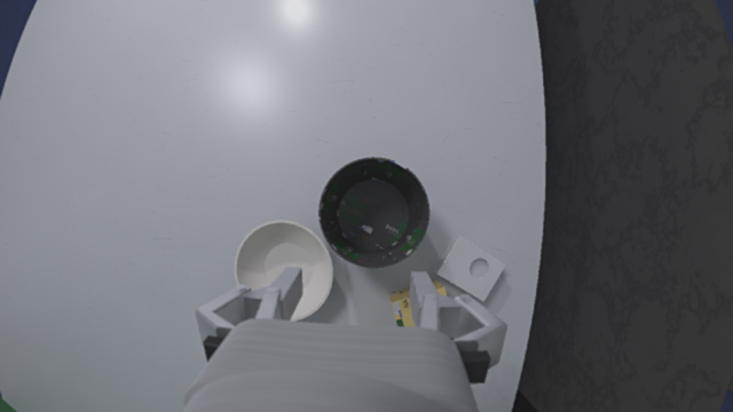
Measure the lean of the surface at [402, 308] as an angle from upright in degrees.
90°
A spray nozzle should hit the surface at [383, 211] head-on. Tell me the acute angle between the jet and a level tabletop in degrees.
90°
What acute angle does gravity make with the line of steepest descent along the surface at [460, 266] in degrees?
90°
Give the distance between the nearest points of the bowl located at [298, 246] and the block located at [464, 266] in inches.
5 inches
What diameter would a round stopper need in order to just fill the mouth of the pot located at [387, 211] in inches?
4 inches
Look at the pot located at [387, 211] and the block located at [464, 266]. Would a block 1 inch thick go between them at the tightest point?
yep
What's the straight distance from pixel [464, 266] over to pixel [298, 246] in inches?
8 inches
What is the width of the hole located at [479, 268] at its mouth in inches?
1 inch
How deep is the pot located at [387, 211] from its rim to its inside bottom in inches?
3 inches
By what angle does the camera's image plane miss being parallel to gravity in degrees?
87°
